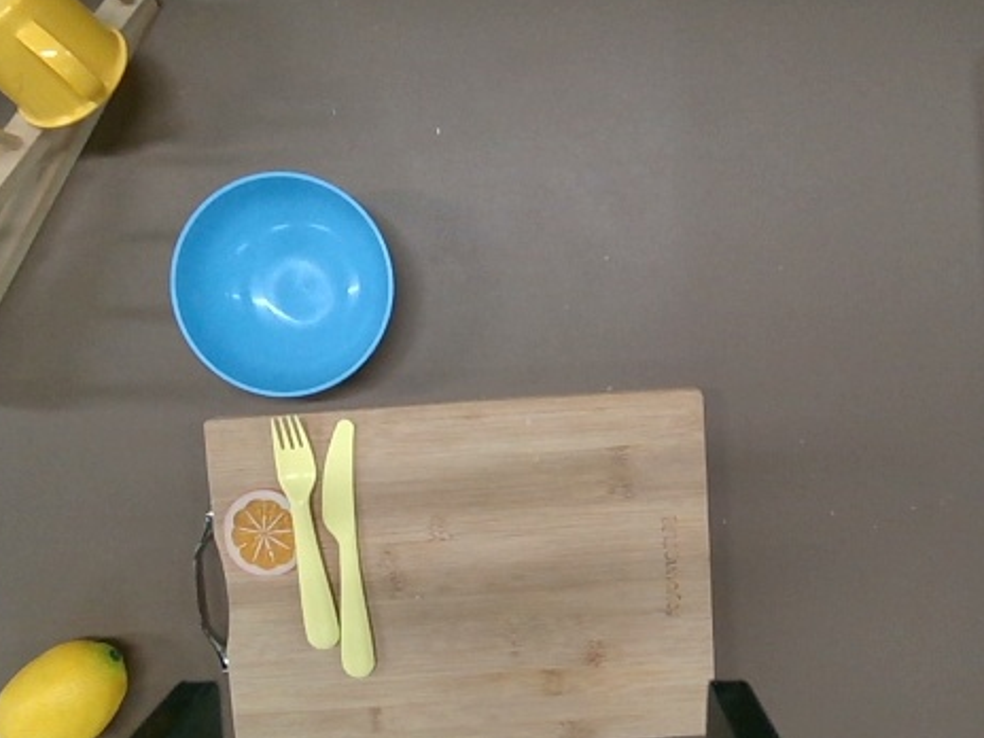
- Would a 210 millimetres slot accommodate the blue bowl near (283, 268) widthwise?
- yes
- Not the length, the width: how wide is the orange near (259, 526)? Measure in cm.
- My estimate is 4.7 centimetres.
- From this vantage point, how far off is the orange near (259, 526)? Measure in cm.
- The orange near (259, 526) sits about 54.3 centimetres away.
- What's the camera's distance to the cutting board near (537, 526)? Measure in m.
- Depth: 0.546 metres.
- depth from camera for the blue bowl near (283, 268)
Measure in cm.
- About 53.1 centimetres.
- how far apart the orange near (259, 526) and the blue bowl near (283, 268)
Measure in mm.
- approx 171 millimetres
